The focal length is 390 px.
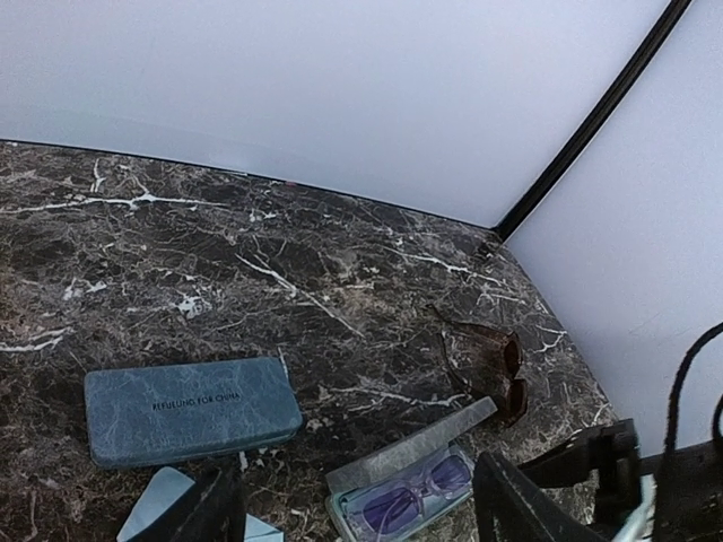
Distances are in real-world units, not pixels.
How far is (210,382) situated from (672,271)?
32.00 inches

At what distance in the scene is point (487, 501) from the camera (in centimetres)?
7.7

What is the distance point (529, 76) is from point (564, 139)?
0.243 m

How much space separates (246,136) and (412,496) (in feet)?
1.620

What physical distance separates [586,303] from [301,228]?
644mm

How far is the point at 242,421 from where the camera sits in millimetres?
259

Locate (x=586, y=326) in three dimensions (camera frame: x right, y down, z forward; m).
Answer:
(0.518, 0.120, 0.743)

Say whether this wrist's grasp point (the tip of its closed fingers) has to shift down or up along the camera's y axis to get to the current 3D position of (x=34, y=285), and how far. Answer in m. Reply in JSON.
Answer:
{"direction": "up", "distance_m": 0.043}

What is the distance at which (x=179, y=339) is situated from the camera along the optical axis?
12.42 inches

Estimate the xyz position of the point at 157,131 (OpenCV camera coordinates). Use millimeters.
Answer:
(-266, -193, 462)

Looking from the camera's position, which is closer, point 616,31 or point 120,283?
point 120,283

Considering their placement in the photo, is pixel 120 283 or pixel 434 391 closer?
pixel 120 283

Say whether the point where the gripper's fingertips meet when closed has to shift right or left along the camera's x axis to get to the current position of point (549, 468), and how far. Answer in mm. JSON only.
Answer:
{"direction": "right", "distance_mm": 108}

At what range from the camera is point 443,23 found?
48.1cm

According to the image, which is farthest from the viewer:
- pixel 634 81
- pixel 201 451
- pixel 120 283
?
pixel 634 81

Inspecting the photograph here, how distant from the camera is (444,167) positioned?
0.710 m

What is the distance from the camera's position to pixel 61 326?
10.19 inches

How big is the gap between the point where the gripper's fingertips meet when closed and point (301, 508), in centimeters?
21.8

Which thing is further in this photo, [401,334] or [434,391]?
[401,334]

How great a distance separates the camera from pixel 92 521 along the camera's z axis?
0.179 m

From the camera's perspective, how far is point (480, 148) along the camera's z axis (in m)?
0.706

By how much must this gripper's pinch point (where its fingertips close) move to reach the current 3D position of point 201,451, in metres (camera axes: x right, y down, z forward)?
(-0.106, 0.069, 0.142)

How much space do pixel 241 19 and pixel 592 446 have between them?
1.753 ft

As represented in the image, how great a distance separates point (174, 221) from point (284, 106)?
0.228m

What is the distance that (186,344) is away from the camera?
1.035ft

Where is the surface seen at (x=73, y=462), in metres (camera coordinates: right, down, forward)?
(-0.193, 0.132, 0.199)

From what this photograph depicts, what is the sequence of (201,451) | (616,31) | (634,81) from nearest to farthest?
1. (201,451)
2. (616,31)
3. (634,81)
